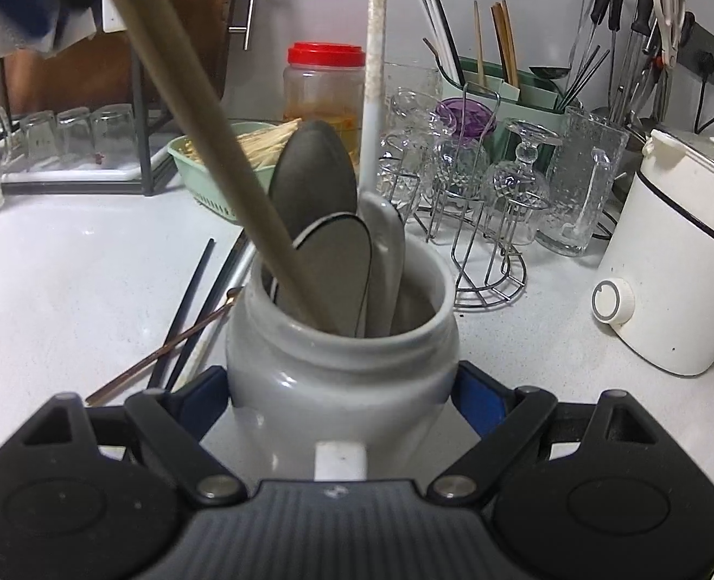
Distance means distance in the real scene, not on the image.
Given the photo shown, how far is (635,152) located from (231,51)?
552 mm

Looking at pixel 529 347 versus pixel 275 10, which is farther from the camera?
pixel 275 10

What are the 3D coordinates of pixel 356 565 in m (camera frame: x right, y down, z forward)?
(0.000, 0.034, 0.041)

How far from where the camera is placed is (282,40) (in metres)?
0.45

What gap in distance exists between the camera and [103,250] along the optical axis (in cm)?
31.9

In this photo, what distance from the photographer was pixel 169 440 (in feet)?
0.21

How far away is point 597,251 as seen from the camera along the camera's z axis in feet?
1.44

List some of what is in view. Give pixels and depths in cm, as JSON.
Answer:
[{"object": "wooden handle", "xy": [202, 118], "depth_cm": 4.9}, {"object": "white ceramic jar", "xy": [340, 351], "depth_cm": 9.4}, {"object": "white cooker", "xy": [679, 275], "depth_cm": 24.1}, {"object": "long white spoon", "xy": [375, 75], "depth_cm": 12.2}, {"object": "green caddy", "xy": [495, 80], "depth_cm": 42.4}]

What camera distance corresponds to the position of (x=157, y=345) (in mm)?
246

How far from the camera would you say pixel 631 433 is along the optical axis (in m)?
0.07

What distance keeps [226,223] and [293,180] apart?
29.6 centimetres

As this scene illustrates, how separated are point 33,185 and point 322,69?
39.7 centimetres

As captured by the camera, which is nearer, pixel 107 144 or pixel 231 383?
pixel 231 383

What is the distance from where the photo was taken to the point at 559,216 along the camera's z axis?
38.5 centimetres

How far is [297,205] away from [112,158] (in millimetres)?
443

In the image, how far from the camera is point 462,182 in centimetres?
35.8

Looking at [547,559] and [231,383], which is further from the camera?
[231,383]

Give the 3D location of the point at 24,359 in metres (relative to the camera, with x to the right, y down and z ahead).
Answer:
(-0.232, 0.053, 0.209)
